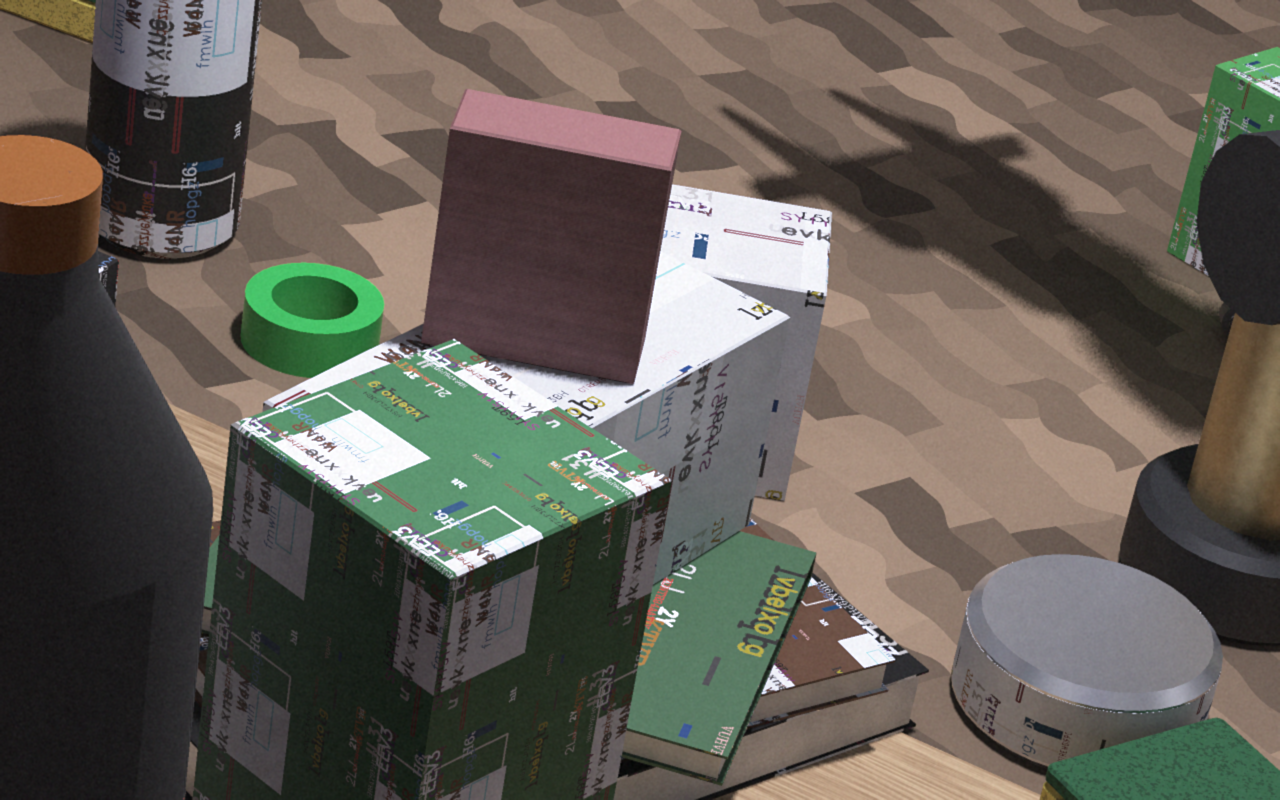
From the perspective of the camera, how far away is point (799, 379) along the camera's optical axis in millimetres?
1182

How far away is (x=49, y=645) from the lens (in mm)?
702

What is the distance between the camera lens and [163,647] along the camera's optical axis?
28.53 inches

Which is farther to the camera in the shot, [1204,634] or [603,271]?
[1204,634]

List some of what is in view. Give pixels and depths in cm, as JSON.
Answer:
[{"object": "box", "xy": [549, 235], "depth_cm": 98.8}]

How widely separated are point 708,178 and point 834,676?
15.70 inches

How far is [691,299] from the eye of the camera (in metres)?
1.060

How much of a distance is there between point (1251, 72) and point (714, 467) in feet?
1.342

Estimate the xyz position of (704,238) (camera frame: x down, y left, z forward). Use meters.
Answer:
(-0.056, -0.023, 1.185)

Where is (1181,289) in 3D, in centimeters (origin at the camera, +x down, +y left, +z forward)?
(-4.5, -22.2, 139.1)

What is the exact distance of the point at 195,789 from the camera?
0.861 meters

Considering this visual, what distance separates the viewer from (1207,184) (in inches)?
44.69

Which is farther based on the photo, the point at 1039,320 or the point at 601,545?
the point at 1039,320

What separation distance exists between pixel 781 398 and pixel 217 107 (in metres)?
0.243

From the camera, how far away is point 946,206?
1423 millimetres

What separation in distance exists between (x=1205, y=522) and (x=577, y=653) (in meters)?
0.412

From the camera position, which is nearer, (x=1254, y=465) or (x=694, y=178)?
(x=1254, y=465)

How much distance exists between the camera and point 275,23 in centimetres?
147.7
